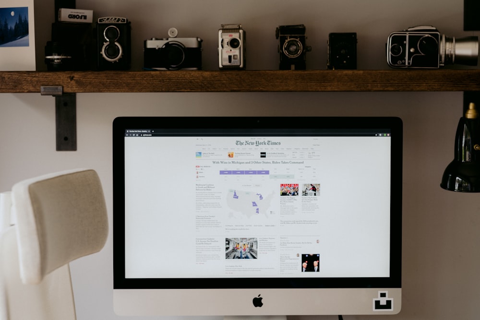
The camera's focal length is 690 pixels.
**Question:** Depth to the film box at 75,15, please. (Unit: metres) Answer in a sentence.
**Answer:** The film box at 75,15 sits 1.665 m from the camera.

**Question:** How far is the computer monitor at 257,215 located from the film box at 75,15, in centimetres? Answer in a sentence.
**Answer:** The computer monitor at 257,215 and the film box at 75,15 sit about 65.6 cm from each other.

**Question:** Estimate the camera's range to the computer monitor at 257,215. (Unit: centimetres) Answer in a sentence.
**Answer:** In camera coordinates, the computer monitor at 257,215 has a depth of 154.5 cm.

